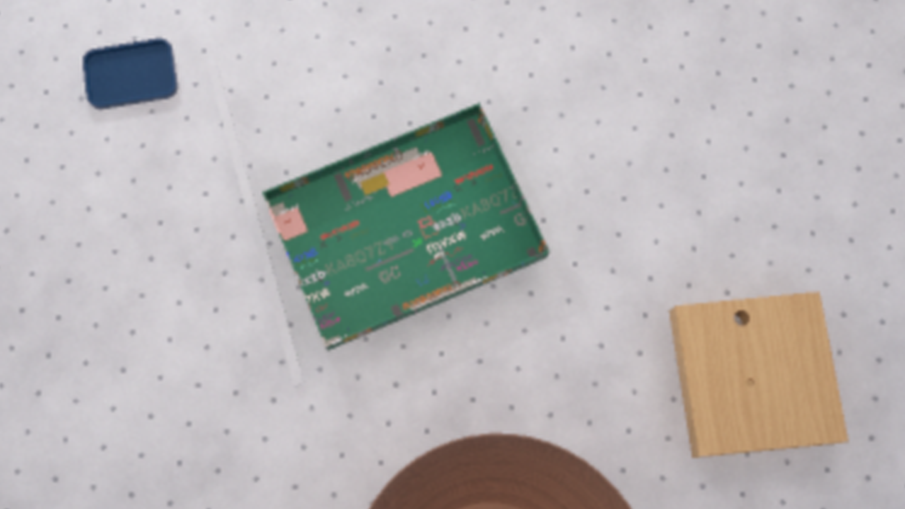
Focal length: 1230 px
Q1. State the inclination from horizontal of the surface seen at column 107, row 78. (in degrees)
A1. 0

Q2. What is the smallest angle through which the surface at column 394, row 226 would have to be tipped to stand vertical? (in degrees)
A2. 90

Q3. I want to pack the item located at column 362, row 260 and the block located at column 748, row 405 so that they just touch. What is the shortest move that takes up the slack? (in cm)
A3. 11.3

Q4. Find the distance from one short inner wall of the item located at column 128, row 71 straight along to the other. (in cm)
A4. 7.6

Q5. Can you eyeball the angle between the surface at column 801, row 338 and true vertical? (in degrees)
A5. 90

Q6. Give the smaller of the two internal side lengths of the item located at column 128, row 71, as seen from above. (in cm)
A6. 5.0

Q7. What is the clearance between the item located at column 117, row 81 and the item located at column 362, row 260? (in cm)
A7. 13.0

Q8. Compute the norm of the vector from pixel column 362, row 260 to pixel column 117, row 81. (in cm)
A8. 27.9

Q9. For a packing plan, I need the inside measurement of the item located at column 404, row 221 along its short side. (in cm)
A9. 14.2

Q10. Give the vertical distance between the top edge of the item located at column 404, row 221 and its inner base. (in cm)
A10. 2.6

